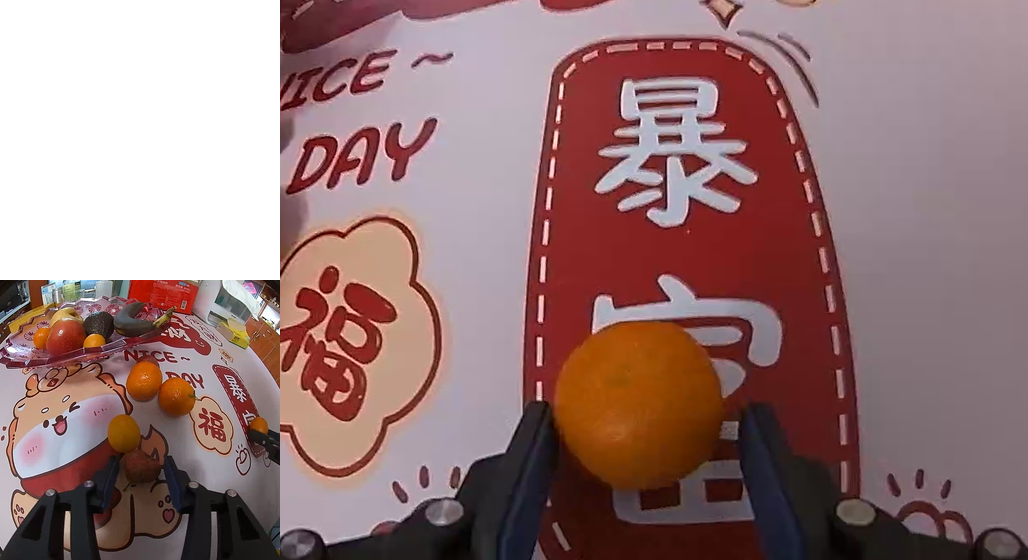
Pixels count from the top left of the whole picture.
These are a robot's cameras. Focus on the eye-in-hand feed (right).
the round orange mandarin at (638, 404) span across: 38 mm
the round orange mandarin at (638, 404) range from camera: 101 mm
